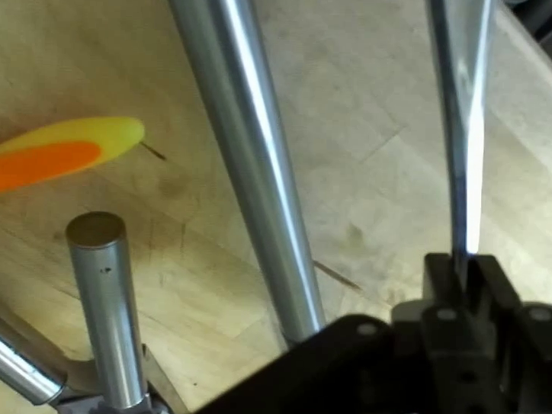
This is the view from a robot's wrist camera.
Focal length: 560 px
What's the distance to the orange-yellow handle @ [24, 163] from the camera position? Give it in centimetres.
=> I'd say 19.4 centimetres.
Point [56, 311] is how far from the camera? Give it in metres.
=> Maybe 0.270 metres.
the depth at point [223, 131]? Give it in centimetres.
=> Estimated at 17.7 centimetres.
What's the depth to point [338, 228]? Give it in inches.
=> It's 8.8 inches away.
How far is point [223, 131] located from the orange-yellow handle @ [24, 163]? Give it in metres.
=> I get 0.067 metres.
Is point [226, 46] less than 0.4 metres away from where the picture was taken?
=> yep
